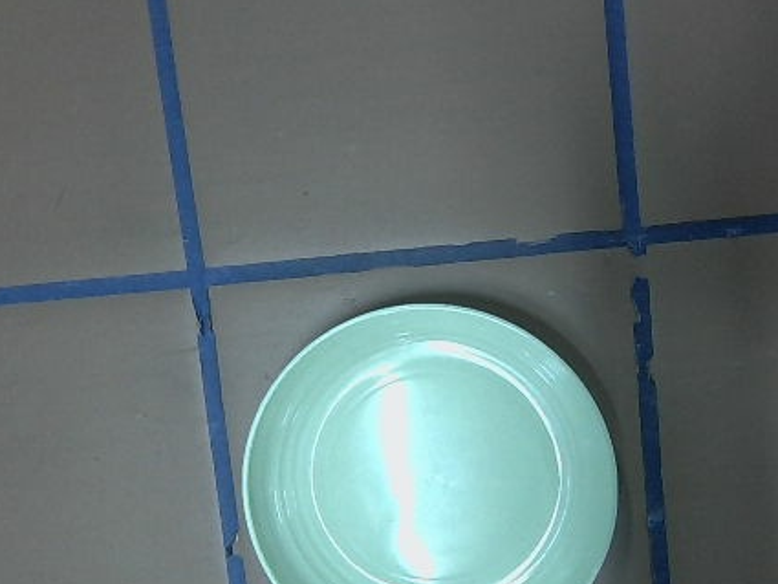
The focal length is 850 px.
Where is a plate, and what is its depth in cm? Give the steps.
Location: (434, 486)
Endpoints: (242, 487), (617, 487)
Size in pixels = 617 - 242 = 375 px
True size ≈ 20.8 cm
Distance = focal length × true size / size in pixels = 850 × 20.8 / 375 = 47.1 cm
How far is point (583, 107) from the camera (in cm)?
45.3
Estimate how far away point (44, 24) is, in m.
0.457
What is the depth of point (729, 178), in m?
0.455
